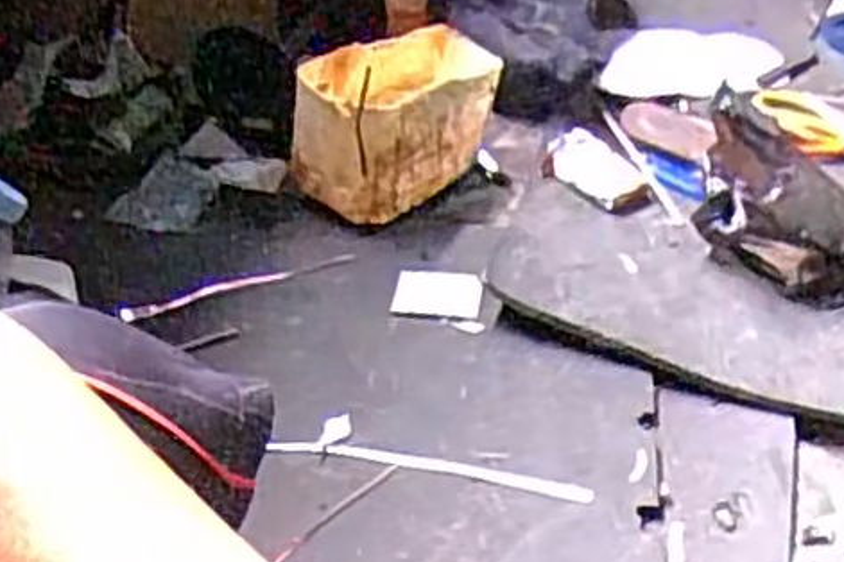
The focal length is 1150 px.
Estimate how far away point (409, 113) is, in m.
0.977
